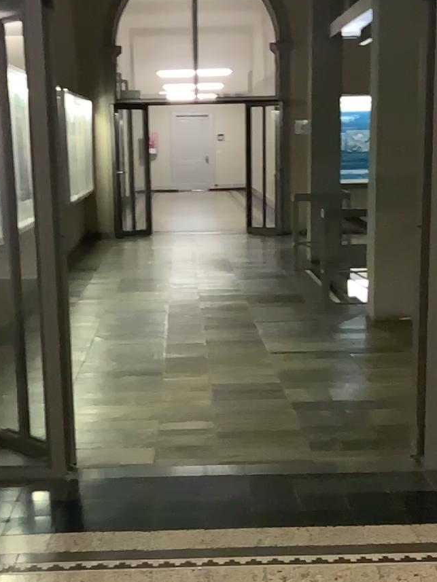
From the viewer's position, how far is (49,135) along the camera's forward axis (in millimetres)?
4850

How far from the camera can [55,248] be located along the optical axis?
16.0ft

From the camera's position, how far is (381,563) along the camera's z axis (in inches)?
151

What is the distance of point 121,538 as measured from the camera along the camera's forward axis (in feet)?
13.6

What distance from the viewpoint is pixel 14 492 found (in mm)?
4503

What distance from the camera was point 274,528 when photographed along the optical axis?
4.22 metres

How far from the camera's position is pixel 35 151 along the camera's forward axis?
4.83 metres

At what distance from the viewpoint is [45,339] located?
16.0ft
